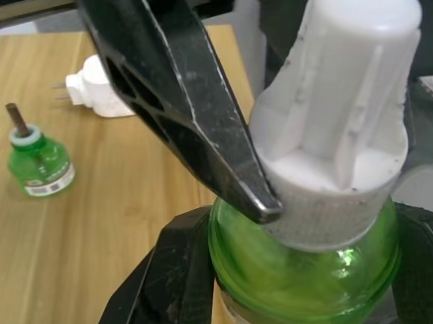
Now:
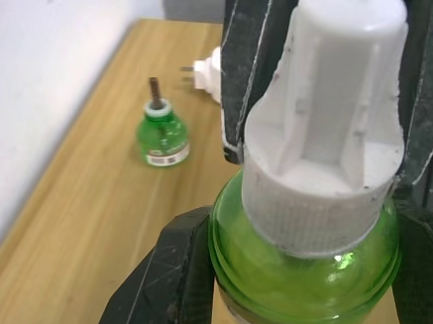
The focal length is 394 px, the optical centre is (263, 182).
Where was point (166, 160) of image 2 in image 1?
[49, 188]
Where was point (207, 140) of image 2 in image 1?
[94, 158]
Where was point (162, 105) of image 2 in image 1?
[30, 131]
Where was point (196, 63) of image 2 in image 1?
[68, 78]
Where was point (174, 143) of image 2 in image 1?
[54, 168]
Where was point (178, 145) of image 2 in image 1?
[59, 170]
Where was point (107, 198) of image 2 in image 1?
out of view
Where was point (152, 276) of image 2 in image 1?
on the gripper
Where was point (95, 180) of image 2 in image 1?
out of view
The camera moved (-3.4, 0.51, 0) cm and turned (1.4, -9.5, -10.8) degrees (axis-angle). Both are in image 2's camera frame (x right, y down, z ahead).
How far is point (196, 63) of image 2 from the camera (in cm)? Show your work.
Same point in image 1: (68, 78)
Lens distortion: small
Without the rotation = (68, 78) rotated by (-1.4, 9.5, 10.8) degrees = (164, 68)
Shift in x = 164 - 196 = -32 px
Pixels from centre = 164 - 263 = -99 px
Depth = (focal length × move right - pixels from centre × move ahead) / shift = (394 × (-3.4) - (-99) × 0) / (-32) = (-1339.6 - 0) / (-32) = -1339.6 / (-32) = 41.9 cm
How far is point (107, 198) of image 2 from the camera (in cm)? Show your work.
Same point in image 1: out of view, so can't triangulate
Depth by eye ≈ 32.3 cm
